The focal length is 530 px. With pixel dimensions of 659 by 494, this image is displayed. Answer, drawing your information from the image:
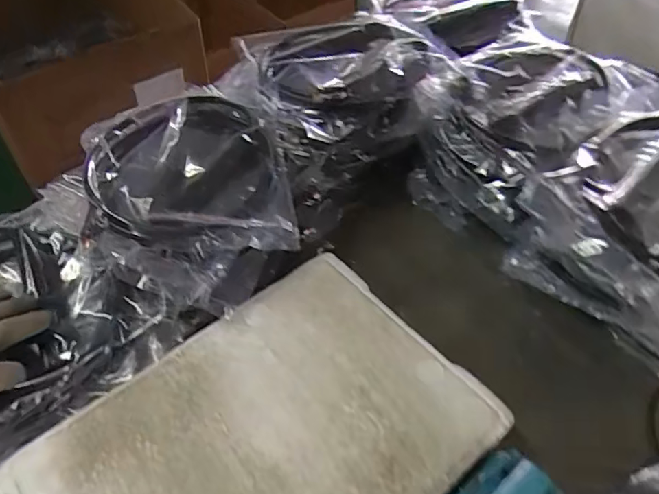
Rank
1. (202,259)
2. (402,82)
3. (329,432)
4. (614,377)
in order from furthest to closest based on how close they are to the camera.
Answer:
(402,82)
(614,377)
(202,259)
(329,432)

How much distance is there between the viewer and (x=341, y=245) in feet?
2.334

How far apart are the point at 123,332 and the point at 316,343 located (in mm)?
203

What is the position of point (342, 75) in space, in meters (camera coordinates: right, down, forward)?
(0.016, -0.221, 0.682)

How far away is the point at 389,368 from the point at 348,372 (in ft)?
0.140

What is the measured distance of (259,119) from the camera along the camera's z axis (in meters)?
0.669

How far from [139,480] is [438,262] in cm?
43.5

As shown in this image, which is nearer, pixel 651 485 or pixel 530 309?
pixel 651 485

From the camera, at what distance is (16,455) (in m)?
0.475

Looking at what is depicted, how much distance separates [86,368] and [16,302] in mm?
100

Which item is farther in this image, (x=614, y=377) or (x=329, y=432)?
(x=614, y=377)

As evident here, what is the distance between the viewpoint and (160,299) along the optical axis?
23.46 inches

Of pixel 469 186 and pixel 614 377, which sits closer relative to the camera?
pixel 614 377

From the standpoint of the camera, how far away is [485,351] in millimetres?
675

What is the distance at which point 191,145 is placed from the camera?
65.5 cm

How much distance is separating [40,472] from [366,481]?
0.290 meters

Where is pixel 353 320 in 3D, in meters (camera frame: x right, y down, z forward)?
(0.026, 0.080, 0.577)

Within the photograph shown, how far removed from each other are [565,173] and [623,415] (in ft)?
0.932

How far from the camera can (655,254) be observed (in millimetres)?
539

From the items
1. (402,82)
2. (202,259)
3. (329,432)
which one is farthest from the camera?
(402,82)

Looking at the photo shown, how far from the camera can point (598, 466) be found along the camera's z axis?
576mm

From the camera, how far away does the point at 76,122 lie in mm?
1372

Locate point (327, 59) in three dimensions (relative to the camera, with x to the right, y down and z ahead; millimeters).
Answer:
(-3, -258, 727)
